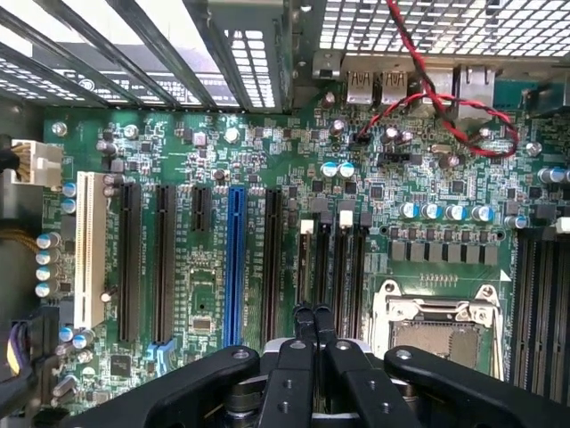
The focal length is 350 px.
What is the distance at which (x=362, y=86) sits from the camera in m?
0.179

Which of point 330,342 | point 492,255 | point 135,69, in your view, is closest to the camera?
point 330,342

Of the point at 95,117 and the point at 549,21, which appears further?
the point at 95,117

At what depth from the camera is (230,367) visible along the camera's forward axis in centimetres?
9.6

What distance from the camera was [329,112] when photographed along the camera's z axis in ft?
0.643

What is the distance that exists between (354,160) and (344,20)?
0.079 m

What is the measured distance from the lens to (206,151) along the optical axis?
19.8 cm

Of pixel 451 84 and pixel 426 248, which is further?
pixel 426 248

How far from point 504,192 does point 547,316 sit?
0.244 feet

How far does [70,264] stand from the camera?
0.661 feet

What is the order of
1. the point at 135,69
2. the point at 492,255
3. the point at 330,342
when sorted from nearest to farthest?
the point at 330,342
the point at 135,69
the point at 492,255

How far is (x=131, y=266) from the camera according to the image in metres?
0.197

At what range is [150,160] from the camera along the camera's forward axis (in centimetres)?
19.9

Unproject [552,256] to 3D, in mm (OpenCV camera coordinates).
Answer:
(150, 21, 194)

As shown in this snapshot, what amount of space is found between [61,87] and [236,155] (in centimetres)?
9.1

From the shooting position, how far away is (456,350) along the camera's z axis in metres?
0.197

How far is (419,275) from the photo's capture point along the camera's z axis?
0.198m

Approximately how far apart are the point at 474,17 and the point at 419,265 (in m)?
0.123

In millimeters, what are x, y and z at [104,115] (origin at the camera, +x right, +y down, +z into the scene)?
(-103, -59, 198)

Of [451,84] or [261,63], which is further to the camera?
[451,84]

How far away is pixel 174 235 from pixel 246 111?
8.2 cm

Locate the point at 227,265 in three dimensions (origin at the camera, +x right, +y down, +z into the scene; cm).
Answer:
(-3.1, 2.6, 19.1)

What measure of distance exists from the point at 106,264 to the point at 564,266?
10.20 inches
